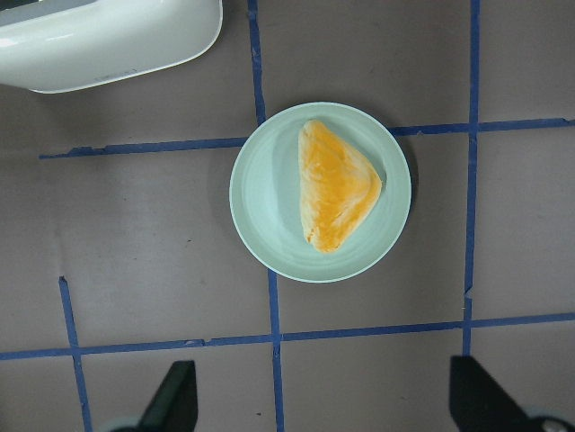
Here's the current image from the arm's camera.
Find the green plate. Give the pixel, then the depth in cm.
261,217, 47 cm

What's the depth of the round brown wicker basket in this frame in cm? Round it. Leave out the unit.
not visible

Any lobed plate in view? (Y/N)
N

